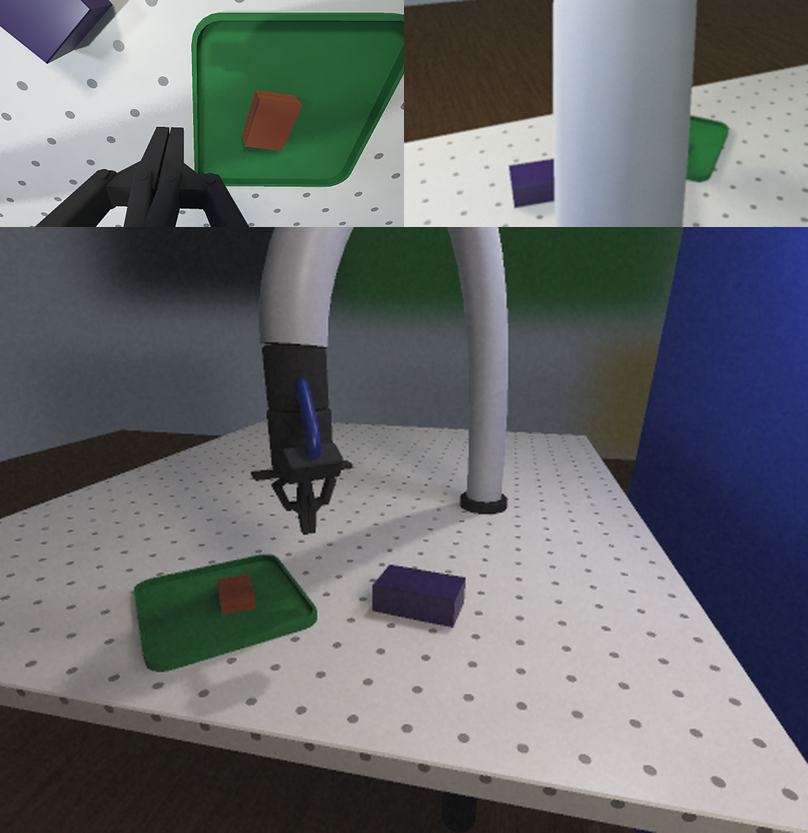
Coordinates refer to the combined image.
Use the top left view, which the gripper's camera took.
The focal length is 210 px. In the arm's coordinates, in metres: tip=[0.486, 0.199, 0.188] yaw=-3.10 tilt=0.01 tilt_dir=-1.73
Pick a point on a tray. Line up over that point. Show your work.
Tray: at (302, 66)
Going straight down, the gripper lands at: (184, 73)
Offset right in the picture ≈ 0.105 m
Offset up in the picture ≈ 0.012 m
Picture right, in the arm's axes = (cos(yaw), sin(yaw)) = (cos(-3.10), sin(-3.10)) = (-0.999, -0.042)
Picture up, in the arm's axes = (-sin(yaw), cos(yaw)) = (0.042, -0.999)
Move = offset right × picture right + offset up × picture up = 0.105 × (-0.999, -0.042) + 0.012 × (0.042, -0.999) = (-0.104, -0.016) m
Goal = tip + move = (0.486, 0.199) + (-0.104, -0.016) = (0.382, 0.183) m
Distance to move = √((-0.104)² + (-0.016)²) = 0.105 m
Lined up to begin with (within 0.02 m)? 0.105 ≥ 0.02, so no
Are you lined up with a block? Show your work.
Block: at (270, 120)
Going straight down, the gripper lands at: (184, 73)
Offset right in the picture ≈ 0.081 m
Offset up in the picture ≈ -0.033 m
Picture right, in the arm's axes = (cos(yaw), sin(yaw)) = (cos(-3.10), sin(-3.10)) = (-0.999, -0.042)
Picture up, in the arm's axes = (-sin(yaw), cos(yaw)) = (0.042, -0.999)
Move = offset right × picture right + offset up × picture up = 0.081 × (-0.999, -0.042) + (-0.033) × (0.042, -0.999) = (-0.082, 0.030) m
Goal = tip + move = (0.486, 0.199) + (-0.082, 0.030) = (0.404, 0.229) m
Distance to move = √((-0.082)² + 0.030²) = 0.087 m
Lined up (within 0.02 m)? 0.087 ≥ 0.02, so no
